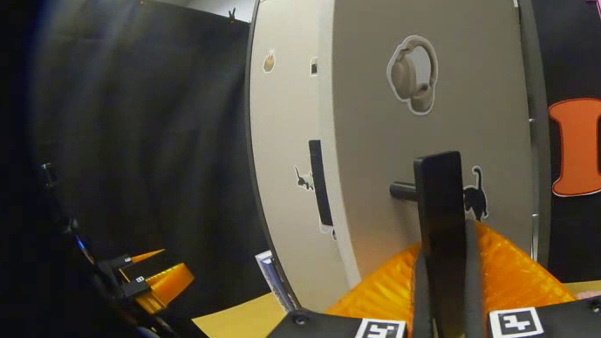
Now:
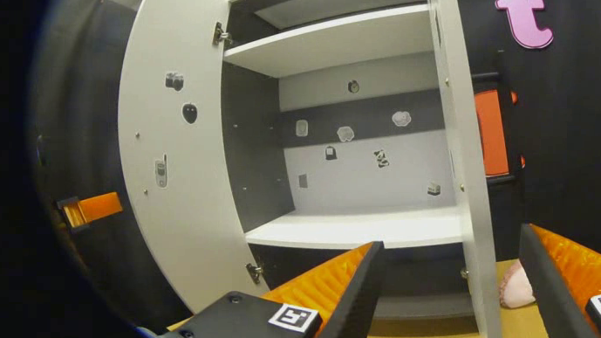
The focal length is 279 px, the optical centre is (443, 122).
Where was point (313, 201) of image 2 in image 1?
hidden
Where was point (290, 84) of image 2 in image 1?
hidden
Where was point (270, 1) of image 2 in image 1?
out of view
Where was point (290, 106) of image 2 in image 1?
hidden
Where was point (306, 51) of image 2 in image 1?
hidden
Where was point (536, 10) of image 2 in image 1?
out of view
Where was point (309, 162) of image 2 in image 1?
hidden
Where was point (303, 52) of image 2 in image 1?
hidden
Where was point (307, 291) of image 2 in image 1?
on the gripper
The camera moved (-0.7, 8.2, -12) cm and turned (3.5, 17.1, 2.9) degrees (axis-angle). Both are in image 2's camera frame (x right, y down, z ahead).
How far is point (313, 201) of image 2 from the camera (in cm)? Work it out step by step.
In image 1: hidden, so can't triangulate
Estimated depth ≈ 77.3 cm
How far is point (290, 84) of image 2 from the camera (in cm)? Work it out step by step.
In image 1: hidden, so can't triangulate
Estimated depth ≈ 78.3 cm
